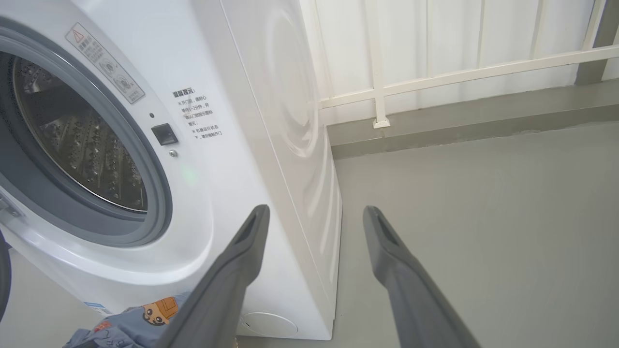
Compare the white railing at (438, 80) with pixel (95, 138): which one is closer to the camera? pixel (95, 138)
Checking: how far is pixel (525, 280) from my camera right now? 44.4 centimeters
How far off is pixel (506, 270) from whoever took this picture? 46.8 centimeters
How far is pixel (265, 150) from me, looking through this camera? 25.0 centimeters
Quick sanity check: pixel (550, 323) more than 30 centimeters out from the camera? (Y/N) Y
